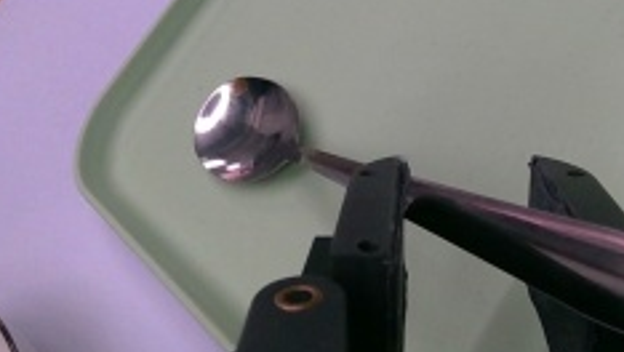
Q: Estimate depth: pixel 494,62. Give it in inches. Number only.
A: 6.2
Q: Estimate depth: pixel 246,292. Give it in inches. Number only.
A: 6.9
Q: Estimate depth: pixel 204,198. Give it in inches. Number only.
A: 8.0
